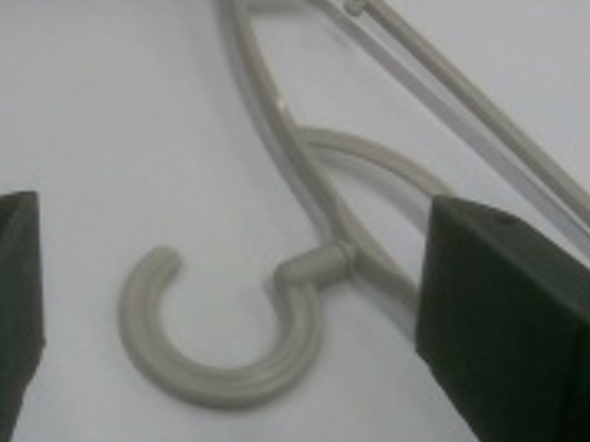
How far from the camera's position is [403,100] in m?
0.34

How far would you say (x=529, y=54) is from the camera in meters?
0.38

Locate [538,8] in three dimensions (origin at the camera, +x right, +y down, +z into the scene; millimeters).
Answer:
(130, -117, 416)

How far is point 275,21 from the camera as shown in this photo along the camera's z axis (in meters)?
0.35

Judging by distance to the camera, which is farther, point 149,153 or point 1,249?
point 149,153

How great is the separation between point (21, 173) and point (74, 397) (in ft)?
0.30

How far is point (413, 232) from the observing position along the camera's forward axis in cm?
28.3

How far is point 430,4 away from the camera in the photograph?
395mm

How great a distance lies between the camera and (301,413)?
223 millimetres

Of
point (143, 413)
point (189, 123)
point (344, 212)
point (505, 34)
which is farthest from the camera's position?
point (505, 34)

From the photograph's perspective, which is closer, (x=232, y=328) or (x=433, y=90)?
(x=232, y=328)

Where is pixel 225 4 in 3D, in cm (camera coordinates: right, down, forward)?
(-3.5, -10.8, 35.3)

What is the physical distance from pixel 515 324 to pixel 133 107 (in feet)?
0.77

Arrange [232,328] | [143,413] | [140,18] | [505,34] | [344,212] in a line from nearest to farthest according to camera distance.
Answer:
[143,413] < [232,328] < [344,212] < [140,18] < [505,34]

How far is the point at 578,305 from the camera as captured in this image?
3.02 inches

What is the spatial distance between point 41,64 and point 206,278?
128mm

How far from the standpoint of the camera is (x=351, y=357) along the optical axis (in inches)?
9.44

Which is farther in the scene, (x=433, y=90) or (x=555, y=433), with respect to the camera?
(x=433, y=90)

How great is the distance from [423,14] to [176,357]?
9.71 inches

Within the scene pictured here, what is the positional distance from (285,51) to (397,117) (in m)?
0.06

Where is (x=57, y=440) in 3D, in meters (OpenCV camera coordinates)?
(-0.067, 0.062, 0.197)

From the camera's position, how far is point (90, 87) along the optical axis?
0.963 ft

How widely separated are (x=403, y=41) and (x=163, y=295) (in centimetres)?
18.6
